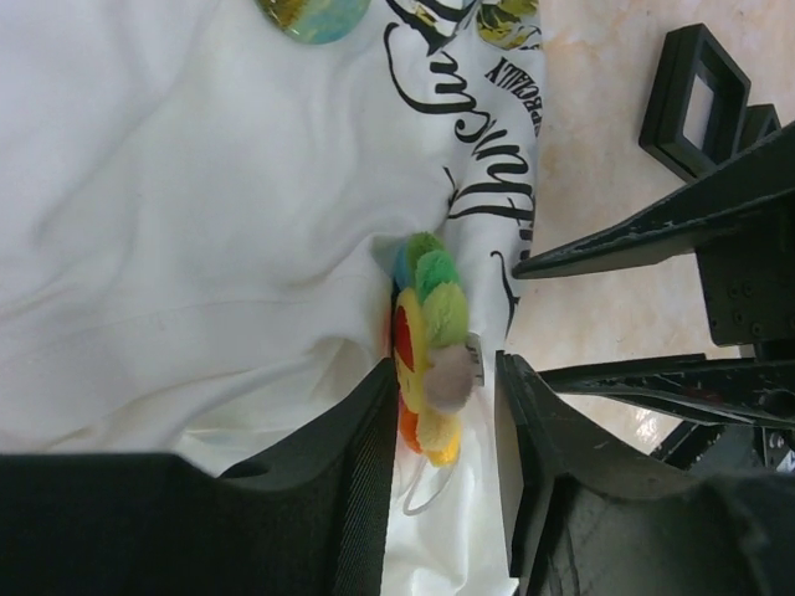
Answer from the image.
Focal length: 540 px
(1) If only the glossy oval badge at 302,24 can be moved, which way, left or right, should it go in the camera image to line up with the gripper?
Solution: Right.
(2) From the wrist camera's view, which side of the glossy oval badge at 302,24 faces away from the gripper: right or left?
Solution: Left.
